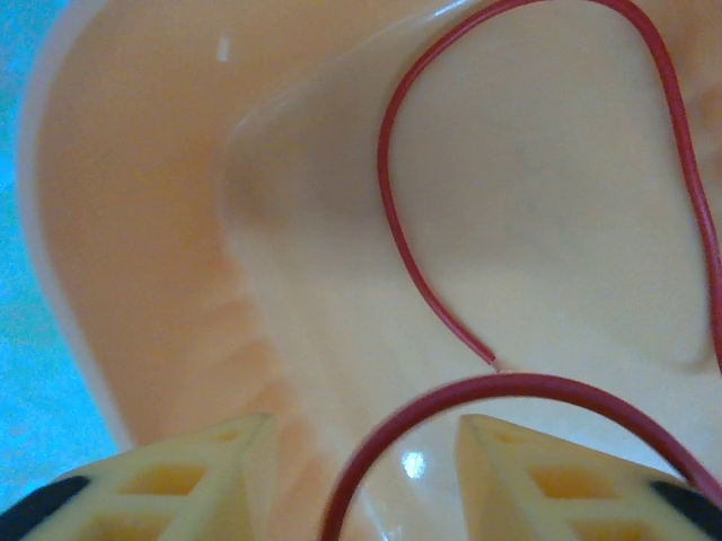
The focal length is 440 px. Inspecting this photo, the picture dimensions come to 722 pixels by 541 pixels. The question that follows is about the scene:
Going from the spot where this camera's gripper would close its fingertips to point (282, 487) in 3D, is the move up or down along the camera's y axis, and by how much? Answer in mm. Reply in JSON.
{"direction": "down", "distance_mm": 36}

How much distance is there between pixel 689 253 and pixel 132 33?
14.8 centimetres

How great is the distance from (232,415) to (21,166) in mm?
80

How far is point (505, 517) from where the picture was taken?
6.9cm

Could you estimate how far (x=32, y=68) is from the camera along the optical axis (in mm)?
163

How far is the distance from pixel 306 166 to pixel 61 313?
0.259 ft

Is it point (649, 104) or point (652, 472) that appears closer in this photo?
point (652, 472)

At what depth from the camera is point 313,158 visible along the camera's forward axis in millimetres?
141

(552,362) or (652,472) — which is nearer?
(652,472)

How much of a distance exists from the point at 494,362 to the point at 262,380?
0.074 meters

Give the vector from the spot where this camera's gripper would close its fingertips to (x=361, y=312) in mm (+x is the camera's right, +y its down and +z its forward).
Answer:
(-1, -16, 51)

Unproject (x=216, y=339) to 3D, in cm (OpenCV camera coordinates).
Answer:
(-4.3, 2.1, 13.2)

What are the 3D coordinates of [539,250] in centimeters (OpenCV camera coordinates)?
(5.3, -0.6, 13.1)

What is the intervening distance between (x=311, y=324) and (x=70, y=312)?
7.2cm

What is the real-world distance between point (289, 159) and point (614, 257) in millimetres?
102

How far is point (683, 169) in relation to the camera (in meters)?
0.117

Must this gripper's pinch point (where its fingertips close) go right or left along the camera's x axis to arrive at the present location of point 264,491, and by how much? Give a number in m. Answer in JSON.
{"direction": "left", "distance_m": 0.021}

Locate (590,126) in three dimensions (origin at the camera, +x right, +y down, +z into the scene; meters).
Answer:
(0.063, -0.040, 0.122)

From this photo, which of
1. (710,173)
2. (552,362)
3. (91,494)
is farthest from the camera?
(552,362)

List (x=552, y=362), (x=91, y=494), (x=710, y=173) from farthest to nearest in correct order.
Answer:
(x=552, y=362) > (x=710, y=173) > (x=91, y=494)

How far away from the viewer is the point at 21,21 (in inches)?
6.35

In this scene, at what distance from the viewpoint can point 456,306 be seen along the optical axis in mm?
139

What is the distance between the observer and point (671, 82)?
112 mm

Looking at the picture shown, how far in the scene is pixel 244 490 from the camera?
0.077 m

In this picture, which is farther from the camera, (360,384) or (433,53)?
(360,384)

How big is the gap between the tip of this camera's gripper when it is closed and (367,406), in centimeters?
5.8

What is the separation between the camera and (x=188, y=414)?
113 mm
